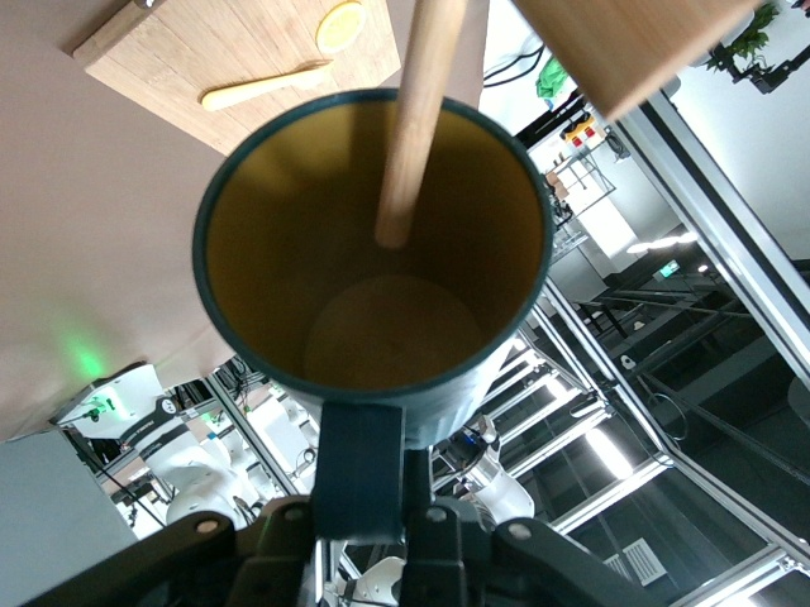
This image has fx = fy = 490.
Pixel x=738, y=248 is four hundred twenty-one millimetres above the work surface.
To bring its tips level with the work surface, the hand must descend three hundred thirty-four millimetres.
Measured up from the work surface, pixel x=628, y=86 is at two hundred eighty-six millimetres.
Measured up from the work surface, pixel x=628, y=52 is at two hundred eighty-three millimetres.
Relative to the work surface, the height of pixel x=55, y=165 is zero millimetres.
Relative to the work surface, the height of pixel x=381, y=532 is three hundred twenty-five millimetres.
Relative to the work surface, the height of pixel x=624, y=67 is two hundred eighty-four millimetres.
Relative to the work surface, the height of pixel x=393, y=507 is three hundred twenty-two millimetres.
